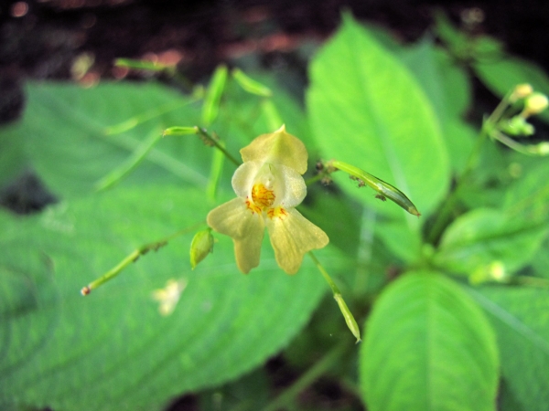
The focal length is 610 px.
The flower petal at (x=240, y=231) lies at roughly 5.5 centimeters from the camera.
The yellow flower at (x=268, y=203) appears at a camera distance of 5.8 centimeters.
The depth of the flower stalk at (x=134, y=258) is 5.7 centimeters.
The green seed pod at (x=348, y=317) appears at a camera distance of 5.2 centimeters.
Measured in 3D, the distance from the green seed pod at (x=348, y=317) to the flower petal at (x=240, y=231) is 1.2 centimeters.
The point at (x=249, y=228) lies at roughly 5.6 centimeters from the camera.
The point at (x=470, y=332) appears at a camera distance of 8.6 centimeters.
